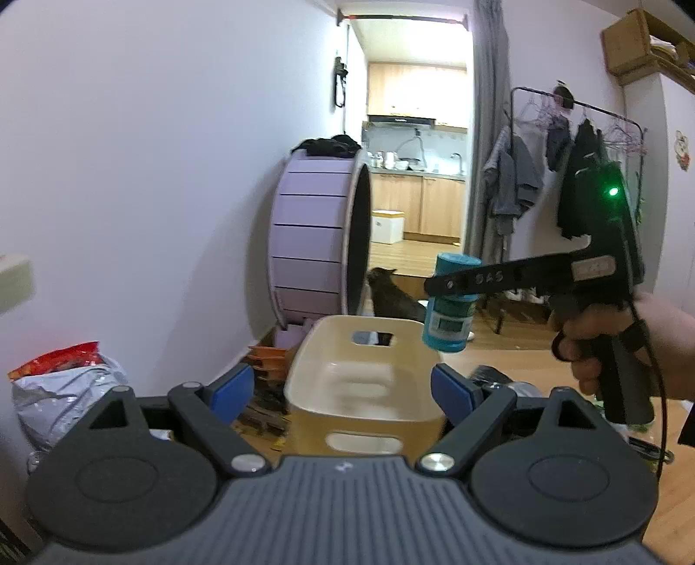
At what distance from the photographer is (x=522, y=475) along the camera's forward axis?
0.050 metres

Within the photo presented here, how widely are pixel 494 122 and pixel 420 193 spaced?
1.766 meters

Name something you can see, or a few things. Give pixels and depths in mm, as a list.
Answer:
- cream container [365,382]: 393 mm

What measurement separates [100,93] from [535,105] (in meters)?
2.125

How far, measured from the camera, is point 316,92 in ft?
5.574

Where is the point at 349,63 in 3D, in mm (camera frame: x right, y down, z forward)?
(50, -2037, 2381)

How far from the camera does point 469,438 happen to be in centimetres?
6.8

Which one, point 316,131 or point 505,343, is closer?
point 505,343

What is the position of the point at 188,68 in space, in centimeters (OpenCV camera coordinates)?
(-43.3, -61.7, 66.1)

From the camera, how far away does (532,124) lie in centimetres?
159.9

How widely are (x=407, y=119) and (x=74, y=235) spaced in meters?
3.729

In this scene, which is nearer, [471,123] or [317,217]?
[317,217]

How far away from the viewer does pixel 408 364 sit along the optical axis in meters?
0.408

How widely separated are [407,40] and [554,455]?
153.18 inches

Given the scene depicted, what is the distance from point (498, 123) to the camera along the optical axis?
5.444ft

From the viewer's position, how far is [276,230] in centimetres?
110.1

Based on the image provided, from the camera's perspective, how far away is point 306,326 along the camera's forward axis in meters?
1.288

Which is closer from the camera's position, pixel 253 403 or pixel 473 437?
pixel 473 437
